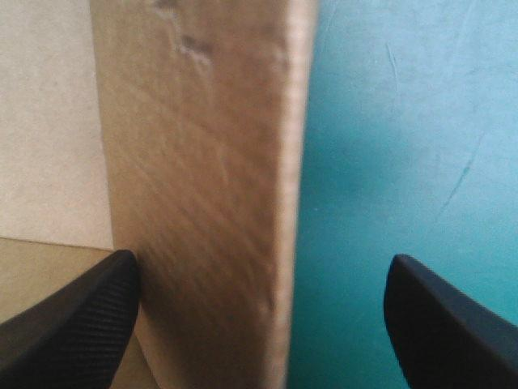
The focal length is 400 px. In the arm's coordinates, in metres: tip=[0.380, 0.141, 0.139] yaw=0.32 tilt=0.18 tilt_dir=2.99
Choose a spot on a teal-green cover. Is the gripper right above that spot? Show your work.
Teal-green cover: pixel (410, 164)
Spot straight below the gripper: (280, 215)
Gap right in the picture ≈ 0.052 m
Gap up in the picture ≈ 0.026 m
Picture right, in the arm's axes = (cos(yaw), sin(yaw)) = (cos(0.32), sin(0.32)) = (0.949, 0.315)
Picture up, in the arm's axes = (-sin(yaw), cos(yaw)) = (-0.315, 0.949)
Move = gap right × picture right + gap up × picture up = 0.052 × (0.949, 0.315) + 0.026 × (-0.315, 0.949) = (0.041, 0.041) m
Target = tip + move = (0.380, 0.141) + (0.041, 0.041) = (0.421, 0.182) m
Length of the move = √(0.041² + 0.041²) = 0.058 m
Lined up (within 0.02 m)? 0.058 ≥ 0.02, so no
